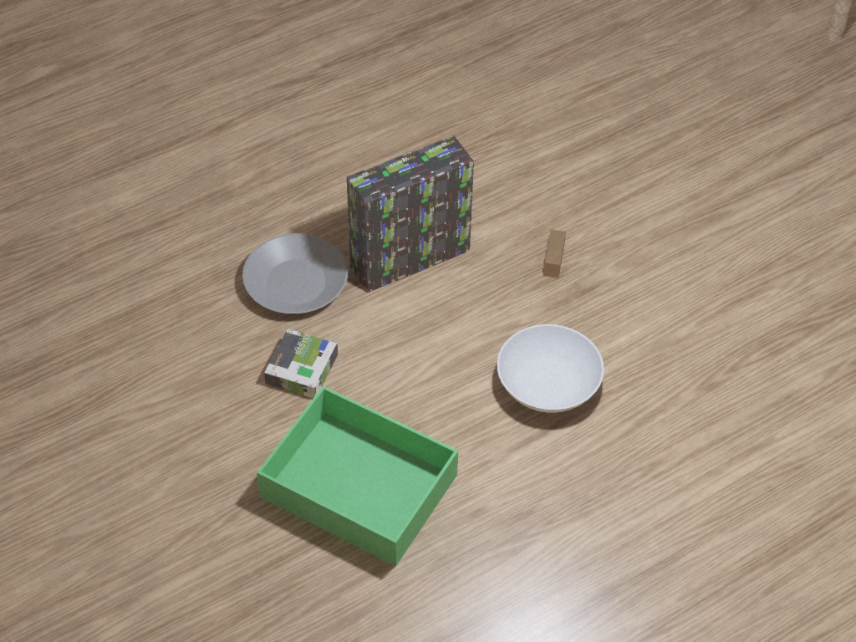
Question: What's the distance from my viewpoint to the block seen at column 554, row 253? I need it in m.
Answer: I'd say 2.45 m.

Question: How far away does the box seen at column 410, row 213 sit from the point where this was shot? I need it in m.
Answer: The camera is 2.35 m from the box seen at column 410, row 213.

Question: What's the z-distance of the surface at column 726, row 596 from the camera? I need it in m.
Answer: It's about 2.13 m away.

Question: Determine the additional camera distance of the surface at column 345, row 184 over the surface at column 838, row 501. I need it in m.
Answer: Just about 0.36 m.

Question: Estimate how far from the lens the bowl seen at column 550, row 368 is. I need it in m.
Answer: 2.35 m from the camera.

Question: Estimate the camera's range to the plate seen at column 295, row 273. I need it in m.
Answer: It's 2.46 m away.

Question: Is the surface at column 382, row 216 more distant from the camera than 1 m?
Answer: yes

